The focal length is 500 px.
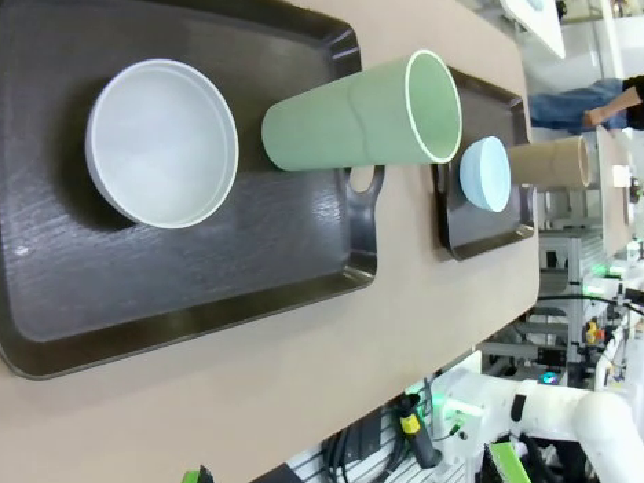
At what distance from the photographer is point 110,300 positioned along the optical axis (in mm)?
345

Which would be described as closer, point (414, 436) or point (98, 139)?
point (98, 139)

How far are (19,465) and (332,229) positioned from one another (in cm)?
39.3

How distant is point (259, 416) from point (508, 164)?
554 millimetres

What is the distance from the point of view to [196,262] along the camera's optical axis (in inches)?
16.24

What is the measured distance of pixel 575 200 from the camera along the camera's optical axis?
2.449m

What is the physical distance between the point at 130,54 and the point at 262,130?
0.478 ft

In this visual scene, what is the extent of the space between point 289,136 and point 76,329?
23.5 cm

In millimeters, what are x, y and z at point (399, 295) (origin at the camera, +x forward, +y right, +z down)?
(675, 107, 73)

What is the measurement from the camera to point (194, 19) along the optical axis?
1.339 feet

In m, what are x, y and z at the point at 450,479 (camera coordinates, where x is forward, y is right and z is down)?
(1.103, 0.321, 0.580)

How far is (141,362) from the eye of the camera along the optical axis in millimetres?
371

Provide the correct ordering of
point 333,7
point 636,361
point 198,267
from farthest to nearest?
point 636,361
point 333,7
point 198,267

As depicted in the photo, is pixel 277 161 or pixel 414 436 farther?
pixel 414 436

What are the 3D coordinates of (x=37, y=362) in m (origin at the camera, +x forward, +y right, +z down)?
(0.285, -0.187, 0.076)

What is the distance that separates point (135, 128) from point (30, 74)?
0.291 ft

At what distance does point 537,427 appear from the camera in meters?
0.885

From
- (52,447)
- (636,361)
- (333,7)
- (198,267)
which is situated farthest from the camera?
(636,361)

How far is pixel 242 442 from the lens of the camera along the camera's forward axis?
18.05 inches

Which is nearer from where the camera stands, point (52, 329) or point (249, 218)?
point (52, 329)

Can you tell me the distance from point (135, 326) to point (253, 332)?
14.4cm

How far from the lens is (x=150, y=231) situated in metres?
0.375

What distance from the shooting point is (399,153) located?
362mm
